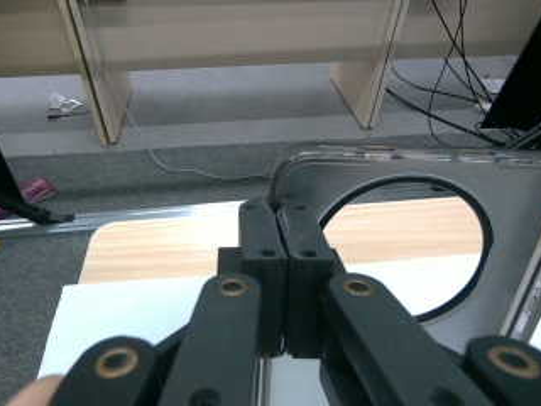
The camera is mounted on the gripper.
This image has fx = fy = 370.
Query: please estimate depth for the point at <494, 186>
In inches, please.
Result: 4.9
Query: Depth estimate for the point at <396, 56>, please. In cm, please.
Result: 156.3
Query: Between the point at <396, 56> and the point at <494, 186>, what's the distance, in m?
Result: 1.623
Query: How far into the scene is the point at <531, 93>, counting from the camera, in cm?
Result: 131.0
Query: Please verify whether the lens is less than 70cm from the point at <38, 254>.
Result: no
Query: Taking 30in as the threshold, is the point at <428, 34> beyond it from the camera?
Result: yes
